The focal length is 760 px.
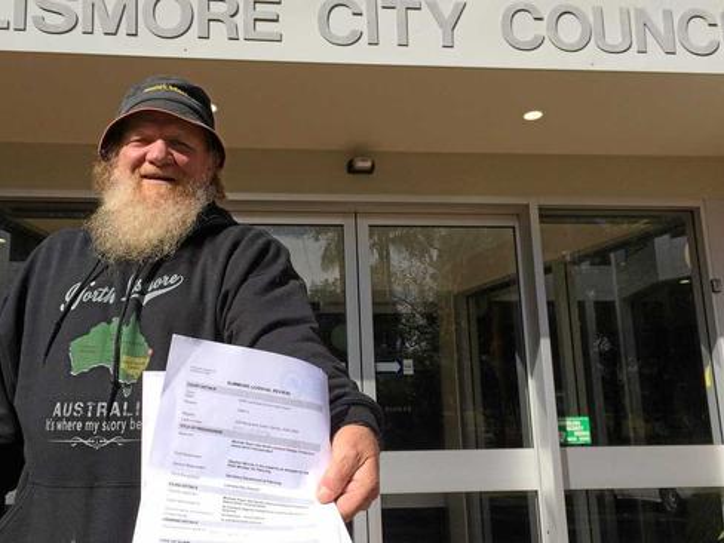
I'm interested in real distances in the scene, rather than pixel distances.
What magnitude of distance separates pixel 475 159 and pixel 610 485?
2.33 m

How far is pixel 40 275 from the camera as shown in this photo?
1.41 metres

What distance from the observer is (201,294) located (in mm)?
1288

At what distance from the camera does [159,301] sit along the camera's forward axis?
1.28m

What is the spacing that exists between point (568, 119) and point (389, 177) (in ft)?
3.89

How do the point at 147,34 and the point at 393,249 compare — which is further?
the point at 393,249

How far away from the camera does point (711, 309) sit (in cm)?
540

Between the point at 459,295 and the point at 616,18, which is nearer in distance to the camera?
the point at 616,18

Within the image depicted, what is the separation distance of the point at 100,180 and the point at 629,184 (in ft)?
14.5

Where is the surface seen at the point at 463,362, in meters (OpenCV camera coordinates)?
(0.70, 0.63, 5.29)

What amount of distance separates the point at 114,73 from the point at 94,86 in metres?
0.22

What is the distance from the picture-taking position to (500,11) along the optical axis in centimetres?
396

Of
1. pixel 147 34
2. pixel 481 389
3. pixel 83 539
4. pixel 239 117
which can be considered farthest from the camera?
pixel 481 389

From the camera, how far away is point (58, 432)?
1216 millimetres

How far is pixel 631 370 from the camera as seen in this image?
546cm

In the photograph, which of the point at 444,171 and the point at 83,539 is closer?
the point at 83,539

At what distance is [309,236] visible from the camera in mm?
5169

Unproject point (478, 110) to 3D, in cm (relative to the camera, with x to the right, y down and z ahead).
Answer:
(67, -93, 447)

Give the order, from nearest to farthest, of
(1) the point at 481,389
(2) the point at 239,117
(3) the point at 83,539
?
(3) the point at 83,539 → (2) the point at 239,117 → (1) the point at 481,389

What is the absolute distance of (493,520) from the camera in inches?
199

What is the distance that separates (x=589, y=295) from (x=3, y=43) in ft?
13.3

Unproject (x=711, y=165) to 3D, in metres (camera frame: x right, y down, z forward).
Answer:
(2.45, -0.74, 5.48)

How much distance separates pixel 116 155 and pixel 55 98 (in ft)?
9.38
